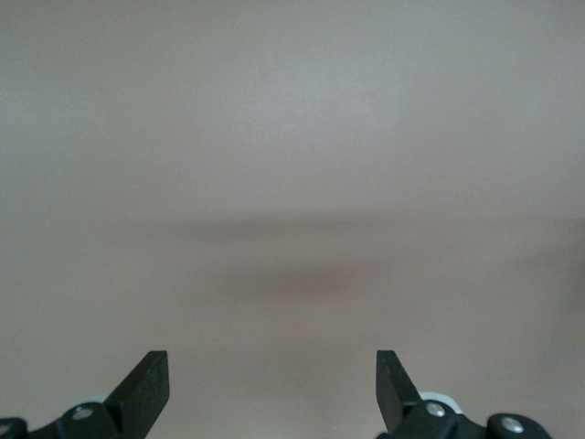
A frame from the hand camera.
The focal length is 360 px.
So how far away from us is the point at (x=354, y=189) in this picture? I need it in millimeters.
About 524mm from the camera.

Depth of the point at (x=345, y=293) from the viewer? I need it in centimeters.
About 55.4cm.

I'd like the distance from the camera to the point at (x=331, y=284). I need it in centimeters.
Roughly 55.1cm from the viewpoint.

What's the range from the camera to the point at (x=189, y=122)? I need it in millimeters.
Roughly 507mm from the viewpoint.

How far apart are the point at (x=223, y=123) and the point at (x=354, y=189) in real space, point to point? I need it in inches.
approx 8.3in

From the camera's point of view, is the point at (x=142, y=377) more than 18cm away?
No.

